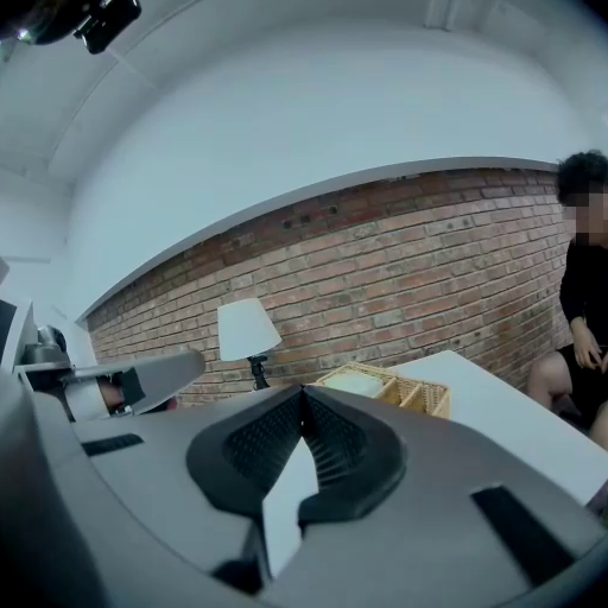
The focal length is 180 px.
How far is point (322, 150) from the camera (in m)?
0.525
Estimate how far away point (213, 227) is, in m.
0.643
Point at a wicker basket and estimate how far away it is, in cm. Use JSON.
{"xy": [418, 396], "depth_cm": 30.7}
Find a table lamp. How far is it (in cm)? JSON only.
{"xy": [246, 330], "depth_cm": 51.9}
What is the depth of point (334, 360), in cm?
70.4
